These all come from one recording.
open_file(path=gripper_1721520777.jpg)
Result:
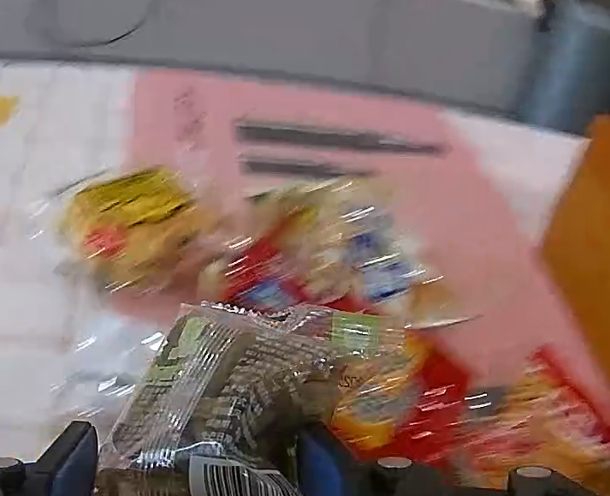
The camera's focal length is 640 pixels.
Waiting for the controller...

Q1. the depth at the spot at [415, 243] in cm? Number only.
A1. 35

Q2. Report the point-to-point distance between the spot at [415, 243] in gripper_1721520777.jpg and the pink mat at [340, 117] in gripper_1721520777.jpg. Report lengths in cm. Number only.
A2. 21

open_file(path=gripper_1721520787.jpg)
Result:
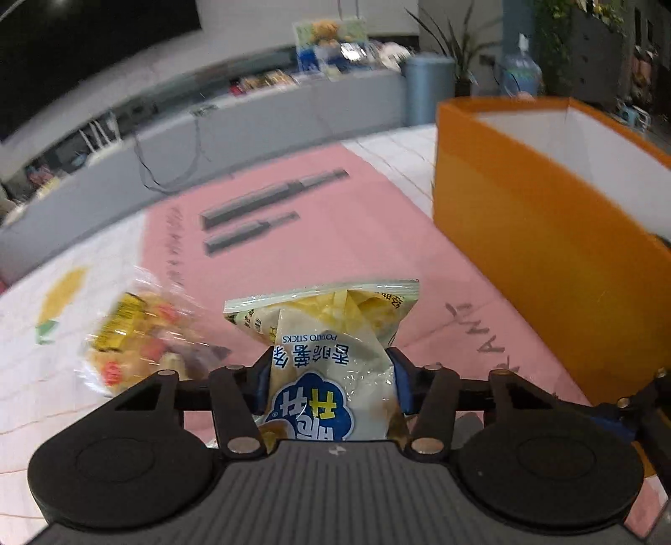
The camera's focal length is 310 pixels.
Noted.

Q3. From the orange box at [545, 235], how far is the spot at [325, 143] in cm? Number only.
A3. 140

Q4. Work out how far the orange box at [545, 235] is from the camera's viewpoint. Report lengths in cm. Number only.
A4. 15

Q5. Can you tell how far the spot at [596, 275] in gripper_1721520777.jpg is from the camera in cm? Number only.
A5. 37

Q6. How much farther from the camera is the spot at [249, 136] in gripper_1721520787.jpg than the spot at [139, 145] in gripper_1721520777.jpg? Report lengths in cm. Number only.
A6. 80

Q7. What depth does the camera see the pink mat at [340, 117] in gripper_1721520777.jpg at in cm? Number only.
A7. 53

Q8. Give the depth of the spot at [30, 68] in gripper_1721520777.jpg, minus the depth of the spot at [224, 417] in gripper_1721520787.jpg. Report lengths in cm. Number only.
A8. 43

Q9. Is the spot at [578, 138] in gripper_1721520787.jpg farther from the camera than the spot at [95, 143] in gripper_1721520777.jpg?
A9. no

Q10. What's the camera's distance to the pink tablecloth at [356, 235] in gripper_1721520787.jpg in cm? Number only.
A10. 27

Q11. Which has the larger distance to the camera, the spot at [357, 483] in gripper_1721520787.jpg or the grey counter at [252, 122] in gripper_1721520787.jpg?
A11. grey counter at [252, 122] in gripper_1721520787.jpg

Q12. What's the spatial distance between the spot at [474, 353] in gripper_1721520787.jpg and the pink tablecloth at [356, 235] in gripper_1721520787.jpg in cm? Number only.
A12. 14

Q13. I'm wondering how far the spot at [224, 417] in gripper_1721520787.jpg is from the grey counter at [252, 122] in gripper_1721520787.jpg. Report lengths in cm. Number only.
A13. 138

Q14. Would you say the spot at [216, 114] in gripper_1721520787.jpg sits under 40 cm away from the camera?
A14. no

